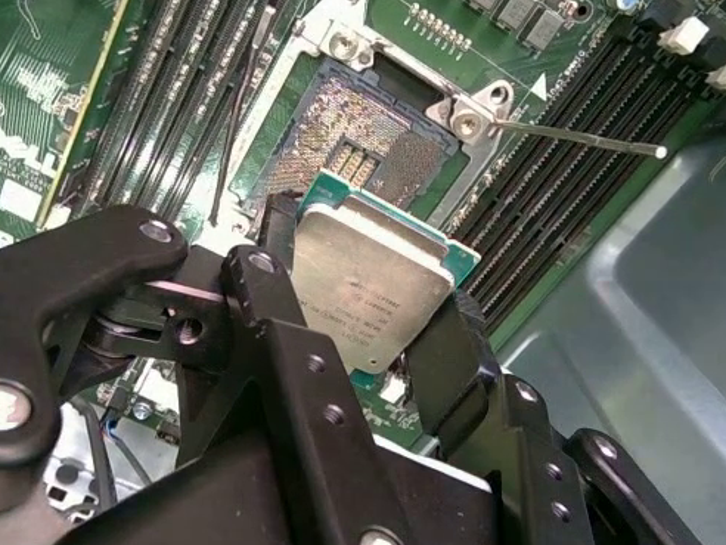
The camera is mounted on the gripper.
Can you tell how far the spot at pixel 419,491 is from the camera? I need it in inches. Round it. Answer: Depth: 3 inches.
What's the distance to the spot at pixel 697,33 from the camera position? I need it in inches. Round it. Answer: Looks like 7 inches.
Report the depth value at the spot at pixel 580,83. I need it in inches. Round it. Answer: 7 inches or so.
Find the distance between the spot at pixel 415,494 and the camera. I need it in inches. Round it. Answer: Approximately 3 inches.
Does the spot at pixel 276,502 lie farther from the camera than the spot at pixel 183,341? True or false? Answer: False.
Please give distance of the spot at pixel 419,491 from the spot at pixel 697,33. I need it in inches. Round it. Answer: 6 inches
From the camera, how far is the spot at pixel 586,528? I need it in inches. Round it. Answer: Approximately 3 inches.
